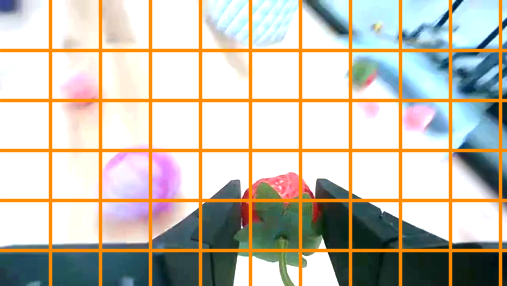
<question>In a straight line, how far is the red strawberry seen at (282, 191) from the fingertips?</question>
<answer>1.2 cm</answer>
